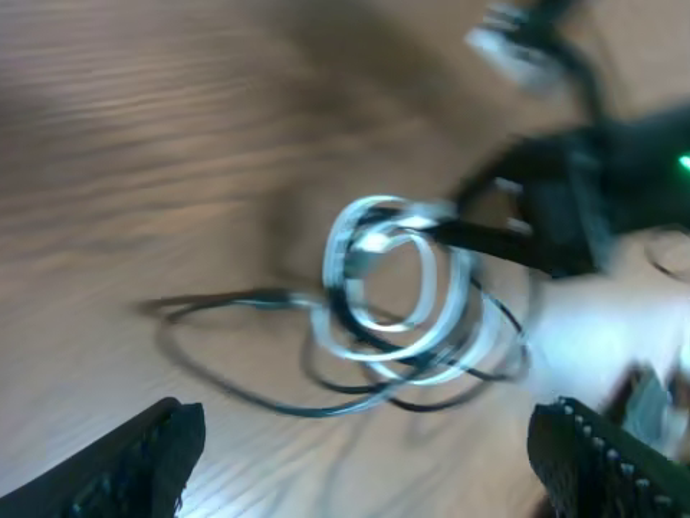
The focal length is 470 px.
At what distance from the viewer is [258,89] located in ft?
1.207

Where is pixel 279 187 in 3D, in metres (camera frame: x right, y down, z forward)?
(-0.049, -0.054, 0.360)

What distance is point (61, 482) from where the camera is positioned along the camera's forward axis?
0.209ft

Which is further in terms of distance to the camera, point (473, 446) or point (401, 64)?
point (401, 64)

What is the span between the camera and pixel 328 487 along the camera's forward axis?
0.329m

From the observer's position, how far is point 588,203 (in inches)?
7.26

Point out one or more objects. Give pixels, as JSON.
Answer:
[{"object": "cables", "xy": [390, 289]}]

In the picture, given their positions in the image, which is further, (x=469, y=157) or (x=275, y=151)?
(x=469, y=157)

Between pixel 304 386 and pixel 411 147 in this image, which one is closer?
pixel 304 386

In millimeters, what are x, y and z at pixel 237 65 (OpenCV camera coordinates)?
(-82, -149, 363)

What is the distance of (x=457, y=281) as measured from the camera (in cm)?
44.4

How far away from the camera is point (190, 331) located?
302 millimetres

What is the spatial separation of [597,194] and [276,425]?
24.3 centimetres

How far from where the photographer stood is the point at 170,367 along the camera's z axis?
29.1cm

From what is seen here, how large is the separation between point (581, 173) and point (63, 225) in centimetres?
27.5

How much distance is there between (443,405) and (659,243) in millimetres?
545

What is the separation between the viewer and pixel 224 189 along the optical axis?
336 mm

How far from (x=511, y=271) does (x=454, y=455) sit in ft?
0.661
